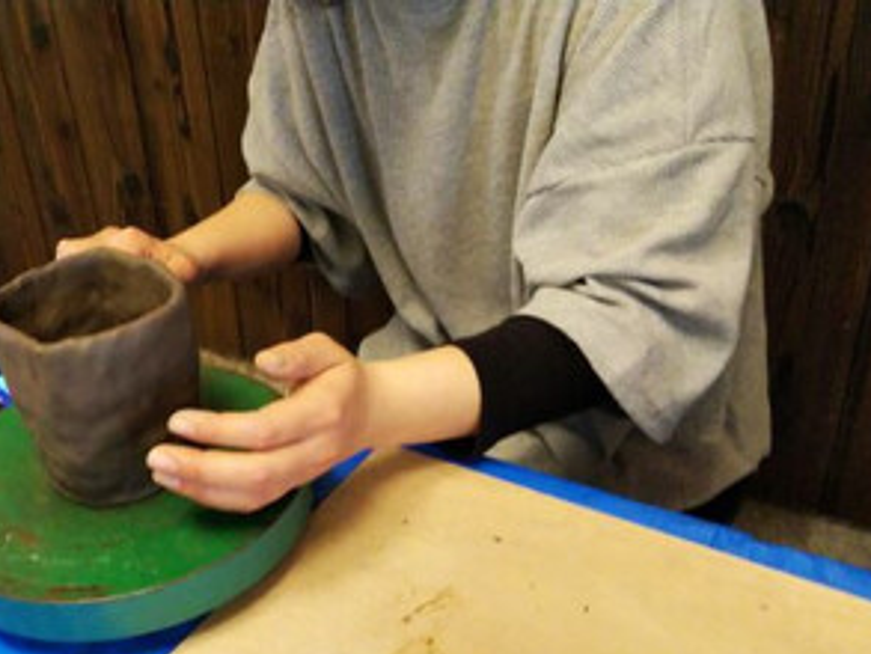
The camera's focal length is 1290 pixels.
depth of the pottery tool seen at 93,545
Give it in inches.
27.6 inches
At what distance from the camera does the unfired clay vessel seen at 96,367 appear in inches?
25.4 inches
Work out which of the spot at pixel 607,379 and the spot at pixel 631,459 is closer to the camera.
The spot at pixel 607,379
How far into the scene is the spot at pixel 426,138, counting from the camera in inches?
35.6 inches
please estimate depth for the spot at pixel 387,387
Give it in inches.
29.4 inches
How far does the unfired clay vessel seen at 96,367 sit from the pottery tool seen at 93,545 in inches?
4.4 inches
